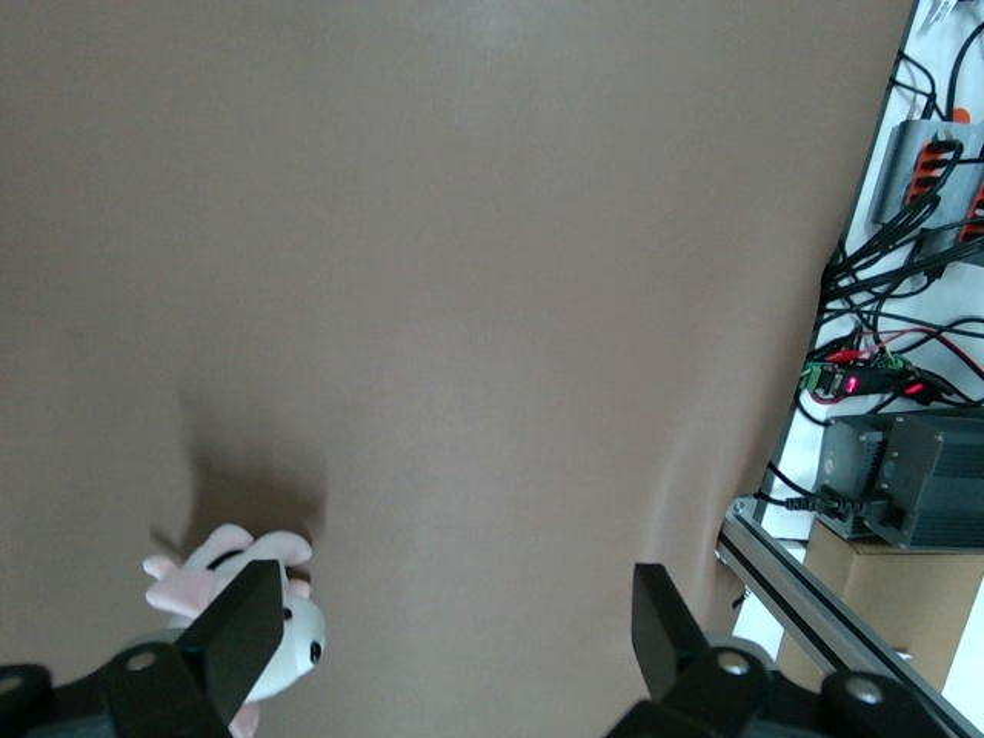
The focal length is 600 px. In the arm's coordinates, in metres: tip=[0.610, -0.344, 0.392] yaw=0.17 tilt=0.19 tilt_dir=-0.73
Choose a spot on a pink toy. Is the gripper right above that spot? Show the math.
Pink toy: at (182, 591)
Where the gripper would land: (433, 343)
Error right in the image ~ -0.195 m
Error up in the image ~ -0.153 m
Image right, in the arm's axes = (cos(yaw), sin(yaw)) = (cos(0.17), sin(0.17)) = (0.986, 0.169)
Image up, in the arm's axes = (-sin(yaw), cos(yaw)) = (-0.169, 0.986)
Move = error right * image right + error up * image up = -0.195 * (0.986, 0.169) + (-0.153) * (-0.169, 0.986) = (-0.166, -0.184) m
Goal = tip + move = (0.610, -0.344) + (-0.166, -0.184) = (0.444, -0.528) m
Distance to move = sqrt((-0.166)**2 + (-0.184)**2) = 0.248 m
Lined up (within 0.02 m)? 0.248 >= 0.02, so no
